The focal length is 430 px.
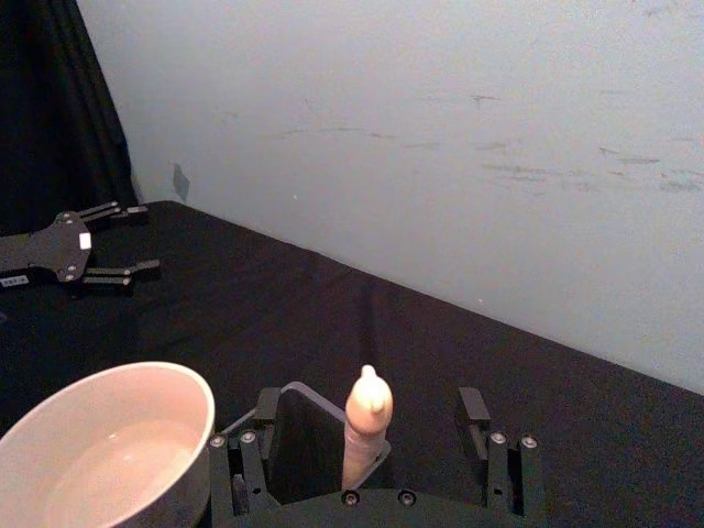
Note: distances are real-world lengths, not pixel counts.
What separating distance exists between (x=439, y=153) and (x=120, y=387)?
345 mm

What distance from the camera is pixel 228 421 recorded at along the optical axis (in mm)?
354

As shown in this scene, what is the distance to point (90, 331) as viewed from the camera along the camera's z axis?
0.49 meters

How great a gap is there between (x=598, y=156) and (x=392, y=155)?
20.2cm

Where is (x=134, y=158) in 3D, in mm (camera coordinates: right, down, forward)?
(-465, -229, 932)

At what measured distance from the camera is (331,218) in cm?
57.7

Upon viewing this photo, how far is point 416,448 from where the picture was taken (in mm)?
328

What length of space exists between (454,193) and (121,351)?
0.38 meters

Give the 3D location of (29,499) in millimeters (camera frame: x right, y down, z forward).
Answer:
(-198, 146, 266)

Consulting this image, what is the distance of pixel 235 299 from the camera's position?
0.53 metres

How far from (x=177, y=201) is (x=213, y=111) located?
0.901 feet

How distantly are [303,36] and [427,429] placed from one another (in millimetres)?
428

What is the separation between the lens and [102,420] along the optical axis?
316 millimetres

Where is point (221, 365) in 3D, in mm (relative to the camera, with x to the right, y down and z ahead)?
(-124, 98, 419)

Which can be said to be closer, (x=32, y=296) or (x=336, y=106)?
(x=336, y=106)

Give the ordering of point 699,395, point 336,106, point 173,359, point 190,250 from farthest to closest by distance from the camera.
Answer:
point 190,250, point 336,106, point 173,359, point 699,395

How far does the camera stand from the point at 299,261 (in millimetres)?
599

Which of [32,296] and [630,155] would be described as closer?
[630,155]

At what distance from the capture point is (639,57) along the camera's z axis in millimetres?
293

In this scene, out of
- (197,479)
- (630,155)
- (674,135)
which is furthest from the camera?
(630,155)

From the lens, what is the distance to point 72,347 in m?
0.46

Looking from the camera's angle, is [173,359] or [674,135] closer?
[674,135]

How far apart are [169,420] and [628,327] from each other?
38.5 centimetres
